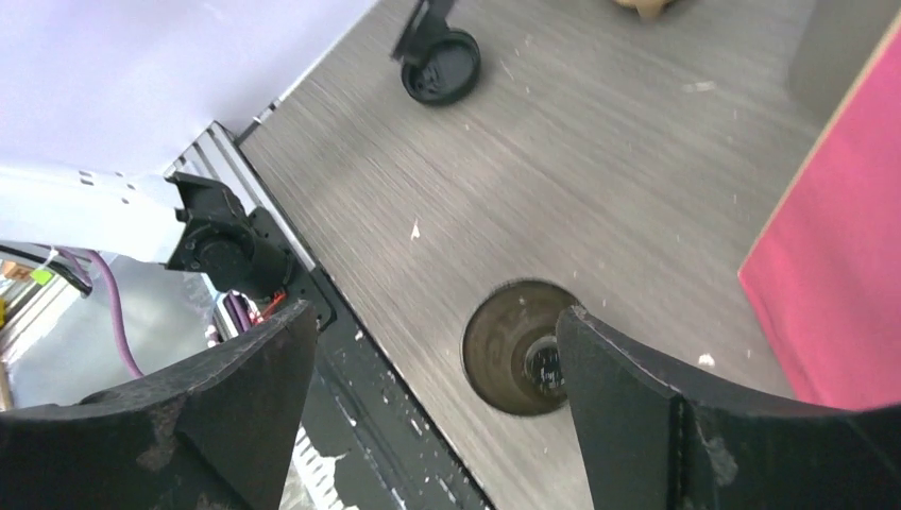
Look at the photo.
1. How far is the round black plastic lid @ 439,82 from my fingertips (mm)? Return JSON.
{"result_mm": 430}
